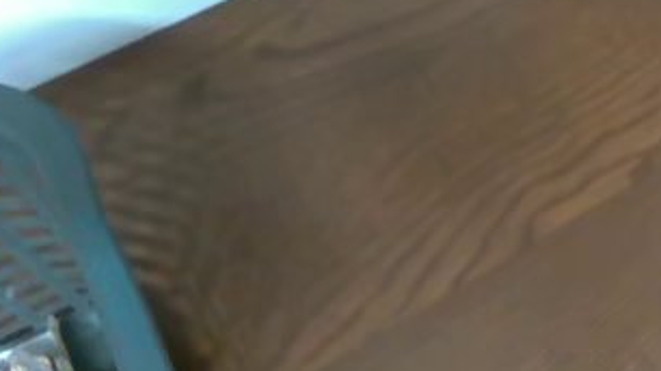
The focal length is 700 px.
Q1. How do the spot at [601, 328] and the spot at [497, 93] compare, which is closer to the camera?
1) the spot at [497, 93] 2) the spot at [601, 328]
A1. 2)

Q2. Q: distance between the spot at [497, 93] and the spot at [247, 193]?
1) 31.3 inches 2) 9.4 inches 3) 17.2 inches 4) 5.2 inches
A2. 2)

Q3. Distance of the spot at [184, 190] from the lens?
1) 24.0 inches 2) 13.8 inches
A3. 1)

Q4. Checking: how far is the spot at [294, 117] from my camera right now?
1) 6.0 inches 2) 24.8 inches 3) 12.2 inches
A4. 2)

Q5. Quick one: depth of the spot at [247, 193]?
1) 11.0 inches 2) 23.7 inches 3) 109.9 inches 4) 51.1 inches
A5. 2)

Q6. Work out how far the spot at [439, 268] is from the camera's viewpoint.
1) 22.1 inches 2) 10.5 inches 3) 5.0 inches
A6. 1)

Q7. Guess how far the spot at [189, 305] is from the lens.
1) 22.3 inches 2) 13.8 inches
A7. 1)

